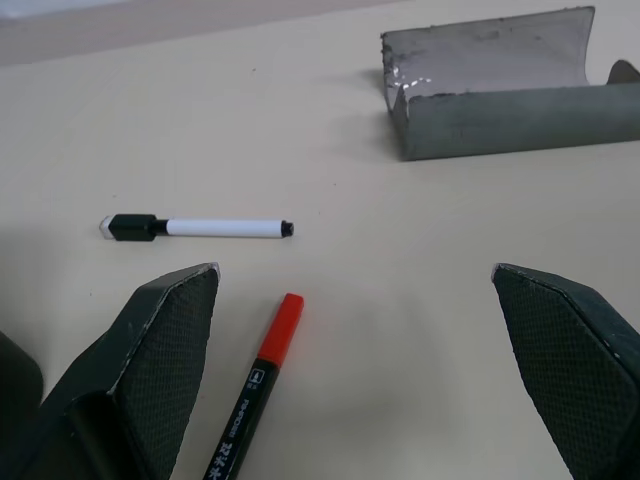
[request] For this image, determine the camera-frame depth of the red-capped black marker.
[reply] 15.5 cm
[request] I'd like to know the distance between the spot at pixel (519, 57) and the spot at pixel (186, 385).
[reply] 33.3 cm
